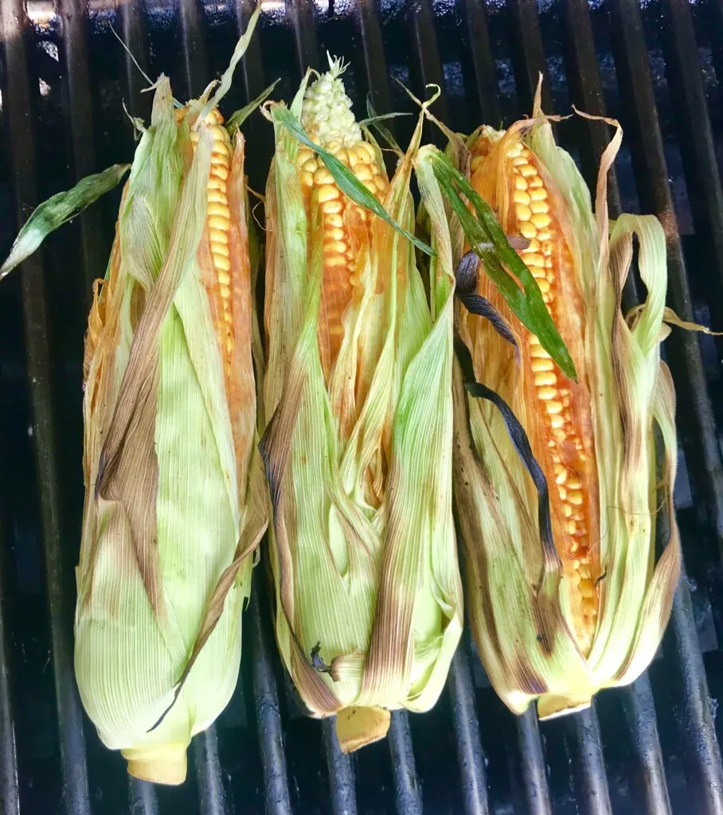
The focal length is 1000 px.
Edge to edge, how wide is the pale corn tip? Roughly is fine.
19 millimeters.
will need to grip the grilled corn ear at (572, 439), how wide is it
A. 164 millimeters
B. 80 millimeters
B. 80 millimeters
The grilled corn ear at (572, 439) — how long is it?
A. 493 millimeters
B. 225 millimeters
B. 225 millimeters
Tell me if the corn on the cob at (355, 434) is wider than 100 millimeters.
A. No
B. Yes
A. No
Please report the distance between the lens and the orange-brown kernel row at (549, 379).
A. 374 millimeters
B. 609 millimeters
A. 374 millimeters
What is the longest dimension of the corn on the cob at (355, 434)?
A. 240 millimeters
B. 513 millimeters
A. 240 millimeters
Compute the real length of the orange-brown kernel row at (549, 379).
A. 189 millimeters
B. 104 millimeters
A. 189 millimeters
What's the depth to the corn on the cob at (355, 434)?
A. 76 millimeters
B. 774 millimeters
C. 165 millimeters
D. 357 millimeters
D. 357 millimeters
